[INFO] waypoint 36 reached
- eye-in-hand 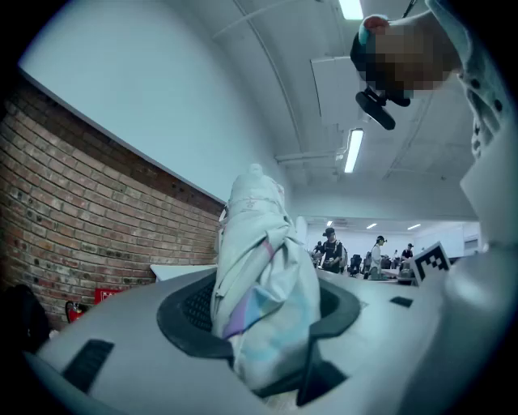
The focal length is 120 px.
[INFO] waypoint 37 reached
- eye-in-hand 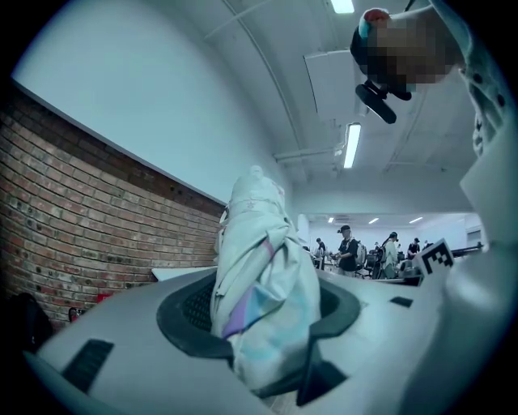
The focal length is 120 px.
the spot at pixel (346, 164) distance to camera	7.6 feet
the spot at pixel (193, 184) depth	2.9 feet
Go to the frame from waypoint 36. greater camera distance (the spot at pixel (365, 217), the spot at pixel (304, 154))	the spot at pixel (365, 217)
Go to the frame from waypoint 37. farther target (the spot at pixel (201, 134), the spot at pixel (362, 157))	the spot at pixel (362, 157)
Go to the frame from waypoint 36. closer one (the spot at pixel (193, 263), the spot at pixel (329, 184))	the spot at pixel (193, 263)
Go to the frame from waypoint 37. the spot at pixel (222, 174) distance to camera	3.8 feet
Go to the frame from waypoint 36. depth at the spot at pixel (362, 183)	9.9 feet
